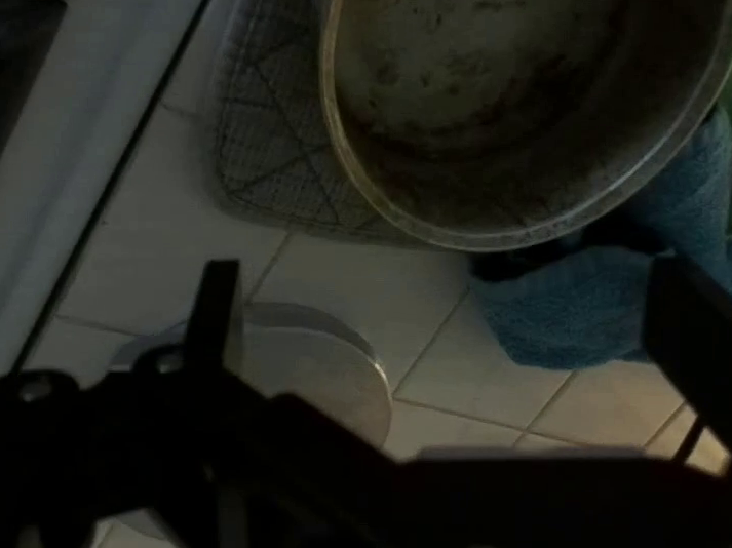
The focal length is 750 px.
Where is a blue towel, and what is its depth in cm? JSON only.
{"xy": [564, 312], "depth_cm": 36.2}
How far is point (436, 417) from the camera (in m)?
0.450
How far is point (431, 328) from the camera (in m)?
0.408
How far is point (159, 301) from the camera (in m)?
0.351
